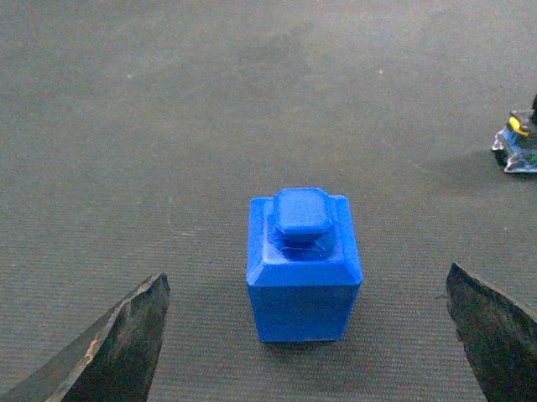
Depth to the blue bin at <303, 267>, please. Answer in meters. around 0.130 m
